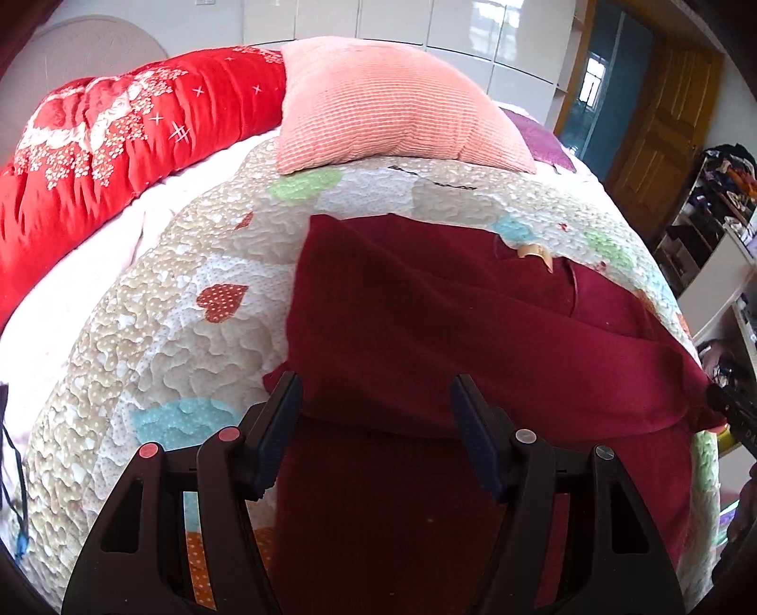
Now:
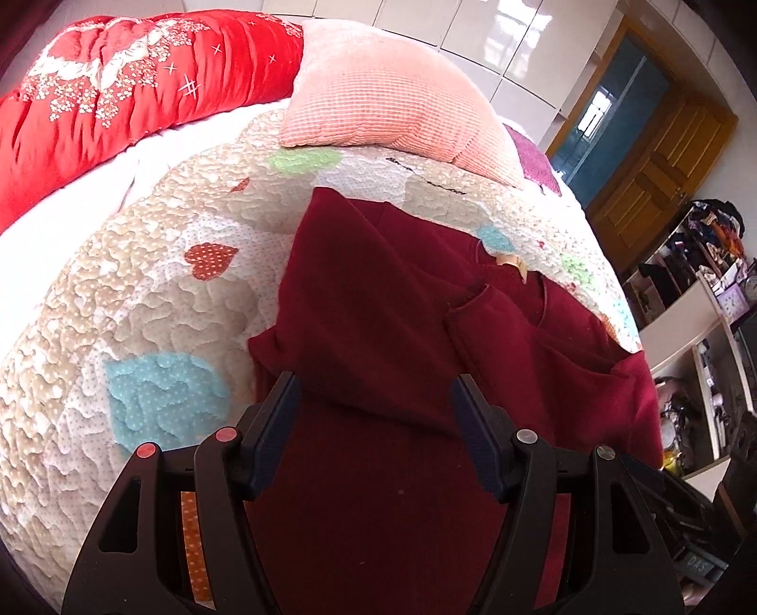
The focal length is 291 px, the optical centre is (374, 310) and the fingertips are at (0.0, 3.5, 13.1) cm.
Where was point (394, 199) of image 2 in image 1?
[402, 208]
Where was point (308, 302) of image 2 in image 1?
[316, 333]
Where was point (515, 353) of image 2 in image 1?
[548, 352]
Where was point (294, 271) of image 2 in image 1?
[298, 301]
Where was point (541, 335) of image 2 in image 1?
[576, 324]
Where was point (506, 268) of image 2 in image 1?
[529, 260]
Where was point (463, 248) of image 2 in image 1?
[481, 246]
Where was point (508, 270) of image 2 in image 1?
[532, 261]
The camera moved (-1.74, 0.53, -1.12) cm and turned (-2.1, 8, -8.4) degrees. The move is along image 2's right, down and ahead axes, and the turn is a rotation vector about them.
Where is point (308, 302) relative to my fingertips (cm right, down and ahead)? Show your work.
Match in image 1: (316, 333)
Lens distortion: small
Without the rotation = (316, 333) rotated by (2.1, -8, 8.4) degrees = (270, 311)
Parallax in x = 270 − 308 = -38 px
Pixels from centre = 270 − 374 = -104 px
Depth = (focal length × move right − pixels from centre × move ahead) / parallax = (291 × (-1.74) − (-104) × (-1.12)) / (-38) = (-506.34 − 116.48) / (-38) = -622.82 / (-38) = 16.4 cm
Right of the camera = (x − centre x) × depth / focal length = (308 − 374) × 16.4 / 291 = -3.7 cm
Down from the camera = (y − centre y) × depth / focal length = (302 − 310) × 16.4 / 291 = -0.5 cm
Offset = (right, down, depth) − fingertips = (-3.7, -0.5, 16.4) − (0.0, 3.5, 13.1) = (-3.7, -4.0, 3.3) cm
Between the fingers? no
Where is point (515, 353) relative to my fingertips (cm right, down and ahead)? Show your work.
Match in image 1: (548, 352)
Lens distortion: too large to triangulate
Depth ≈ 20.5 cm
Right of the camera ≈ 10.9 cm
Down from the camera ≈ 3.3 cm
Offset = (right, down, depth) − fingertips = (10.9, 3.3, 20.5) − (0.0, 3.5, 13.1) = (10.9, -0.2, 7.4) cm
Between the fingers? no
